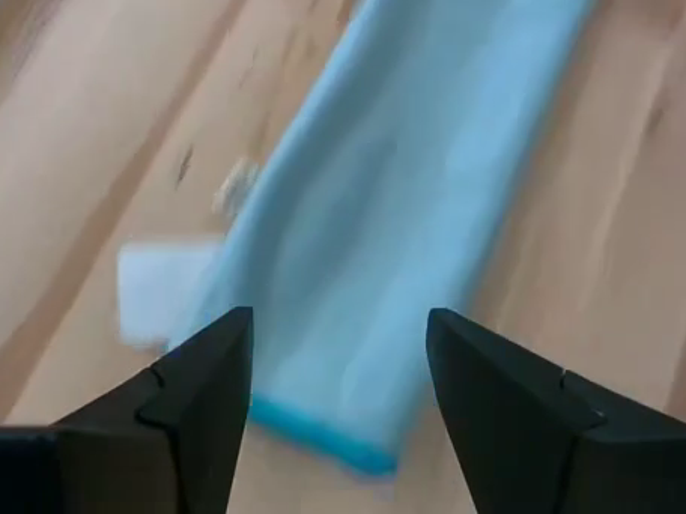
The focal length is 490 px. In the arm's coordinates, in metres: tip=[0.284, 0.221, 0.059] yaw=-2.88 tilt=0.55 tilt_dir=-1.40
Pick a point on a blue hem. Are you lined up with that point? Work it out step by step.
Blue hem: pixel (298, 429)
Where the gripper would land: (322, 337)
Offset right in the picture ≈ -0.008 m
Offset up in the picture ≈ -0.031 m
Picture right, in the arm's axes = (cos(yaw), sin(yaw)) = (cos(-2.88), sin(-2.88)) = (-0.966, -0.259)
Picture up, in the arm's axes = (-sin(yaw), cos(yaw)) = (0.259, -0.966)
Move = offset right × picture right + offset up × picture up = -0.008 × (-0.966, -0.259) + (-0.031) × (0.259, -0.966) = (0.000, 0.032) m
Goal = tip + move = (0.284, 0.221) + (0.000, 0.032) = (0.284, 0.253) m
Length of the move = √(0.000² + 0.032²) = 0.032 m
Lined up (within 0.02 m)? 0.032 ≥ 0.02, so no
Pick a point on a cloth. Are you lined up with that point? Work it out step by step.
Cloth: pixel (358, 242)
Where the gripper would land: (322, 337)
Offset right in the picture ≈ 0.014 m
Offset up in the picture ≈ 0.036 m
Picture right, in the arm's axes = (cos(yaw), sin(yaw)) = (cos(-2.88), sin(-2.88)) = (-0.966, -0.259)
Picture up, in the arm's axes = (-sin(yaw), cos(yaw)) = (0.259, -0.966)
Move = offset right × picture right + offset up × picture up = 0.014 × (-0.966, -0.259) + 0.036 × (0.259, -0.966) = (-0.004, -0.038) m
Goal = tip + move = (0.284, 0.221) + (-0.004, -0.038) = (0.280, 0.183) m
Length of the move = √((-0.004)² + (-0.038)²) = 0.038 m
Lined up (within 0.02 m)? 0.038 ≥ 0.02, so no
